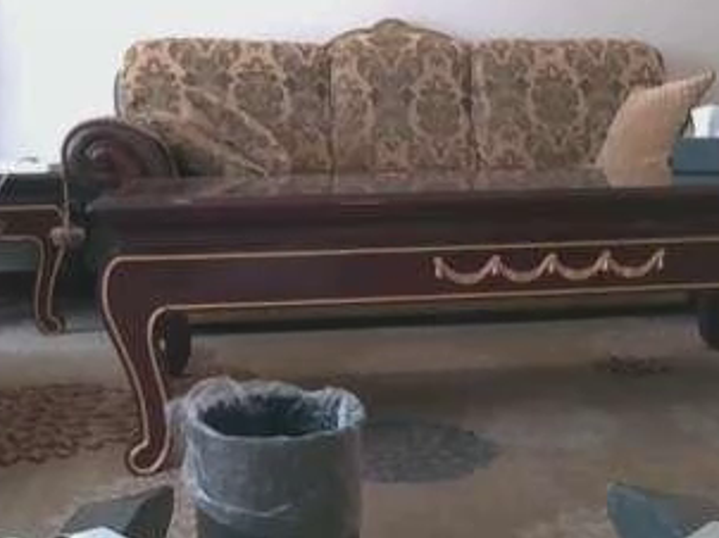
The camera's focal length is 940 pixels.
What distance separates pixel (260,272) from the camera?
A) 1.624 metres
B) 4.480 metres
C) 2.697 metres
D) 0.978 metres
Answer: A
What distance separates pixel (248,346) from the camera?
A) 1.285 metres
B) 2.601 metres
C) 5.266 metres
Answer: B
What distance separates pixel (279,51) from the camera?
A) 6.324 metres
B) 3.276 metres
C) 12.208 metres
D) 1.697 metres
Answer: B
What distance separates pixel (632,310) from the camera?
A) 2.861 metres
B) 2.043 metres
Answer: A
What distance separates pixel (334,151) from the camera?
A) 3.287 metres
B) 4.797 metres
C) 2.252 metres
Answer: A
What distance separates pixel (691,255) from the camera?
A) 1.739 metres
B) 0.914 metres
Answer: A
